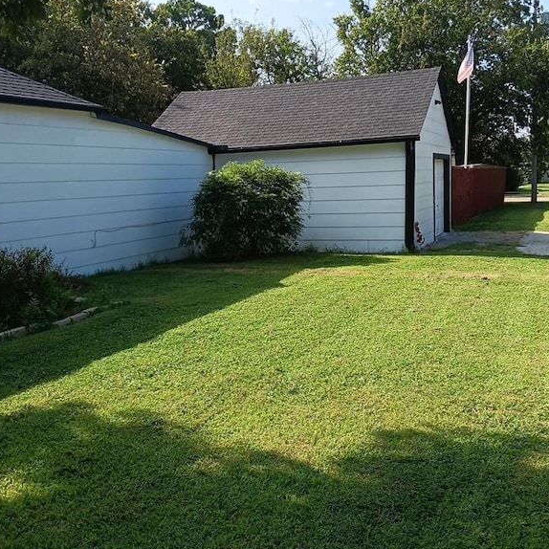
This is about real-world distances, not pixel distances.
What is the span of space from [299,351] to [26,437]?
8.13ft

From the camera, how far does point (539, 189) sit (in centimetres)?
5798

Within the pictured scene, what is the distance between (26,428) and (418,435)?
252 centimetres

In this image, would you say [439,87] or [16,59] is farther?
[16,59]

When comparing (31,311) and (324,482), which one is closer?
(324,482)

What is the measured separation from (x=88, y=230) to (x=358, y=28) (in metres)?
25.7

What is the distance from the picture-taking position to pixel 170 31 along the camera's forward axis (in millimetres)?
34699

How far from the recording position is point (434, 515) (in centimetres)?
294

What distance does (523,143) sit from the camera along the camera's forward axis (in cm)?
3155

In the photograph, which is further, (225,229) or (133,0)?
(133,0)

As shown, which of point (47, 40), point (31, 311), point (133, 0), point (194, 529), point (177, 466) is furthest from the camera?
point (133, 0)

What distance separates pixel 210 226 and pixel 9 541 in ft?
30.7

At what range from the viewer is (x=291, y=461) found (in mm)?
3483

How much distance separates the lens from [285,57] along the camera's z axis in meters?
33.9

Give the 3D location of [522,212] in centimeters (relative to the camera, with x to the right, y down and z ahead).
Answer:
(986, -245, 2399)

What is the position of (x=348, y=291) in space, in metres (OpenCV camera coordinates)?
(1.01, 0.23, 8.25)

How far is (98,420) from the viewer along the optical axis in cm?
409

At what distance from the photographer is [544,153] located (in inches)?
1229

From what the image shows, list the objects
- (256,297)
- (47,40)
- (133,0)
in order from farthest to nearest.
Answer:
(133,0) > (47,40) > (256,297)

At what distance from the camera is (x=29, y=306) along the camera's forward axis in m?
6.66

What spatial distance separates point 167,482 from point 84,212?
7756mm

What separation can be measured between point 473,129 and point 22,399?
2998 cm

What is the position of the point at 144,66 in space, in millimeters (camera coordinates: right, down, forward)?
(-5387, -8646, 25271)
